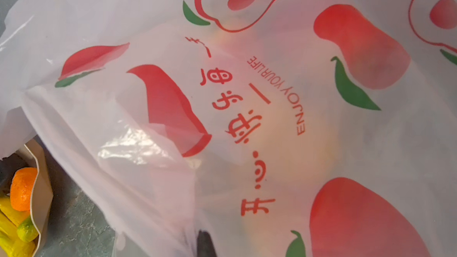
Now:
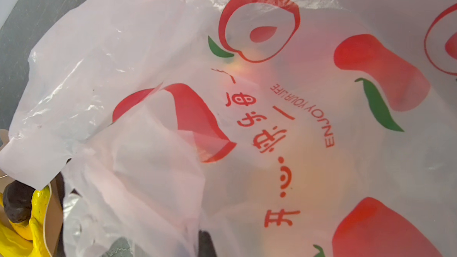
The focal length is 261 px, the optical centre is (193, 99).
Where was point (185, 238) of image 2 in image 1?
moved
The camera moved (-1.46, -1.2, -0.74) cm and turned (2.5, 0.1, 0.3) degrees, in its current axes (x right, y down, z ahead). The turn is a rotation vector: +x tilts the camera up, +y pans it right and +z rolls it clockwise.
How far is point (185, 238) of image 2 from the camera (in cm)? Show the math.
Same point in image 1: it moved, so can't triangulate
Estimated depth ≈ 8.4 cm
